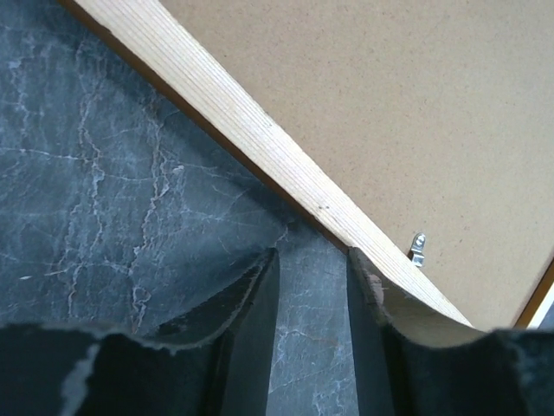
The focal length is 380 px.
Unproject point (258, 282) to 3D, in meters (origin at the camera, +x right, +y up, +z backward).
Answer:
(-0.005, -0.021, -0.106)

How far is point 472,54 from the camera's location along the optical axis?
0.561ft

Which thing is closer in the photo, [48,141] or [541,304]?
[48,141]

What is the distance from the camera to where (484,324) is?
22.2 centimetres

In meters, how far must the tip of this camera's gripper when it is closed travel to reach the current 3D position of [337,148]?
0.04

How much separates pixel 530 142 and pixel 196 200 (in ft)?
0.63

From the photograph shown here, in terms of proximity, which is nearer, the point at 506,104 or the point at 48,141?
the point at 48,141

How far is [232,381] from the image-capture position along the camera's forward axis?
71mm

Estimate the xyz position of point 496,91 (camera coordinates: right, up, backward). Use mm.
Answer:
(114, 61, -184)

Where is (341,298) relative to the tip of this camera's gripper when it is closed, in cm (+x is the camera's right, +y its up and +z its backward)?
(1.7, -2.4, -2.7)

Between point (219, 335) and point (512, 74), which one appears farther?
point (512, 74)

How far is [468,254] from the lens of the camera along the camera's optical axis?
0.20 m

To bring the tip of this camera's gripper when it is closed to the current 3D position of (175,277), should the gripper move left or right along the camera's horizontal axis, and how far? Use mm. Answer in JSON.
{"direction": "left", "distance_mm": 50}

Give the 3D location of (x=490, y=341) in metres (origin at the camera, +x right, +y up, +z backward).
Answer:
(0.021, -0.014, -0.035)

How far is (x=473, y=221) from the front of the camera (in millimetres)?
196

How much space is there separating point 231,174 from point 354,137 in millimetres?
52

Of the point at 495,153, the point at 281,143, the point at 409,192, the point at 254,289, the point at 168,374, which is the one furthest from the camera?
the point at 495,153

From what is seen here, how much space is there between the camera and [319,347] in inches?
6.95

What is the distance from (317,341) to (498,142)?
0.467ft

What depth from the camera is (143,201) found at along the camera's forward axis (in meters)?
0.13

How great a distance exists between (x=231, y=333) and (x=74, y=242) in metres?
0.07

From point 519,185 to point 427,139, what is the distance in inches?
3.37

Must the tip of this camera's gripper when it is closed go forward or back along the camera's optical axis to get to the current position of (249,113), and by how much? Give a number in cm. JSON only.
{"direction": "back", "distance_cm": 3.4}

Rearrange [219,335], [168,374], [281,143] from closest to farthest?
1. [168,374]
2. [219,335]
3. [281,143]

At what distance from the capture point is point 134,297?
133mm

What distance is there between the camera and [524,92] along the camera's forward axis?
194 millimetres

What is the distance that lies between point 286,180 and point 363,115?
0.05m
